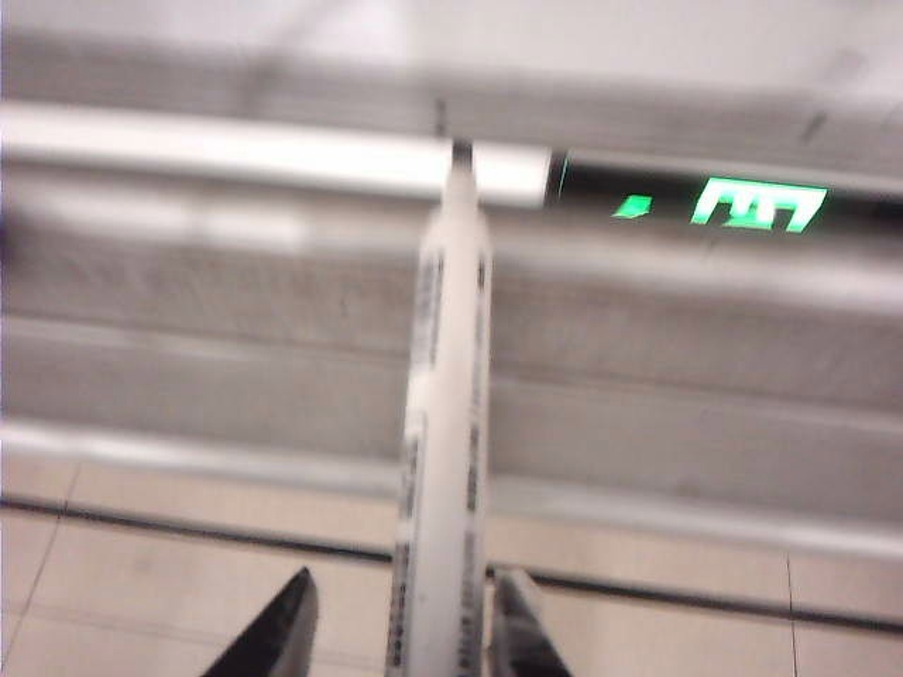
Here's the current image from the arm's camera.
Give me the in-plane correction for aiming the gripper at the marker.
0.6 cm to the right, then 1.3 cm up.
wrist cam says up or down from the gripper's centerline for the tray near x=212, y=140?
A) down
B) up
B
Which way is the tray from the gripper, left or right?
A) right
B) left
B
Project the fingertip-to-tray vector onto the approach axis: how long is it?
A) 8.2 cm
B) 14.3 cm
A
